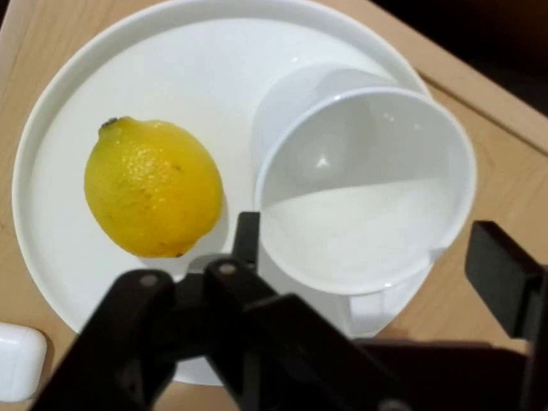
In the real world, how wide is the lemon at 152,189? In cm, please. Around 6.7 cm.
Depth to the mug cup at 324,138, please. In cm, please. Around 26.0 cm.
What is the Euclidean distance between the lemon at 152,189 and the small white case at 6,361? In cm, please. Around 19.2 cm.
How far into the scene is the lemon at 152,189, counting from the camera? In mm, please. Around 217 mm.
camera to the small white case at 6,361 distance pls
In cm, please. Around 30.9 cm.
